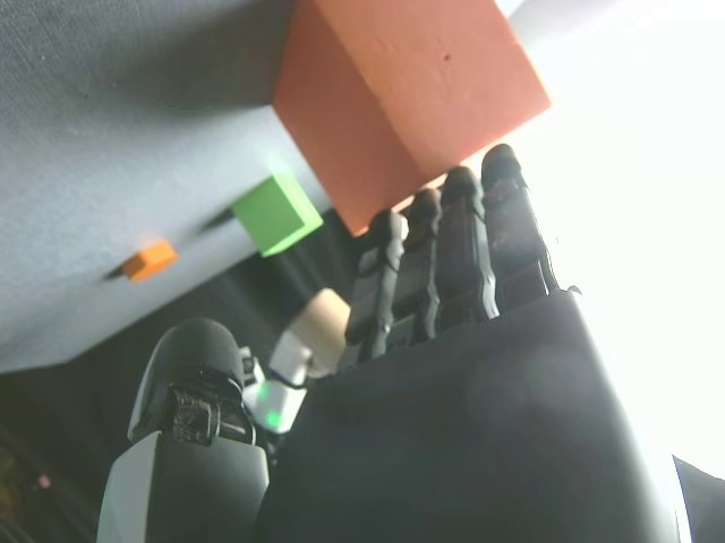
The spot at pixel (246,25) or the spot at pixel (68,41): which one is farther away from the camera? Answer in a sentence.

I think the spot at pixel (246,25).

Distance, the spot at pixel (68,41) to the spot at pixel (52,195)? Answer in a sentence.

The distance is about 10.4 cm.

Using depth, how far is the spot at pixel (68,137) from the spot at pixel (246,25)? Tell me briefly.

Approximately 9.2 cm.

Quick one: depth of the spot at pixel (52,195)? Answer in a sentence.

It's about 19.1 cm away.

